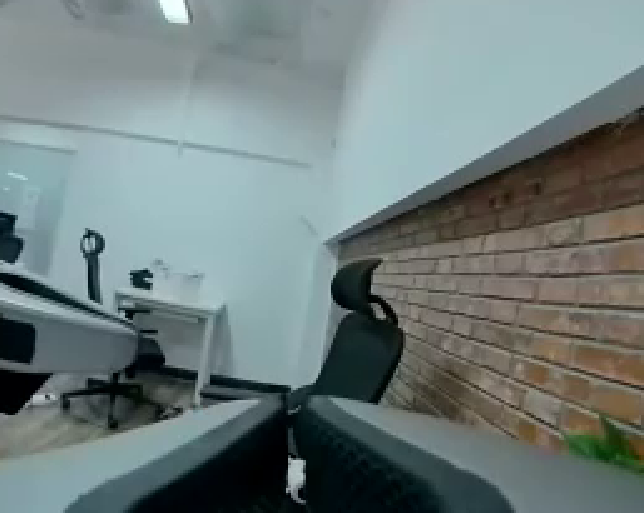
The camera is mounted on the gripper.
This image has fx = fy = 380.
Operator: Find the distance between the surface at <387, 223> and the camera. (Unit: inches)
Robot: 83.0 in.
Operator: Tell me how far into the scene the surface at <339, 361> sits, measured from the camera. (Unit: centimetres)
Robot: 134.3 cm.
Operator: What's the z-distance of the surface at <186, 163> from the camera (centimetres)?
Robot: 349.0 cm.
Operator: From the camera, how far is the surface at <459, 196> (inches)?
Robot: 49.0 in.
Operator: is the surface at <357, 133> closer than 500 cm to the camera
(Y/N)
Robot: Y.
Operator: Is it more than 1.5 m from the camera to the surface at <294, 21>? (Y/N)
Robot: Y.
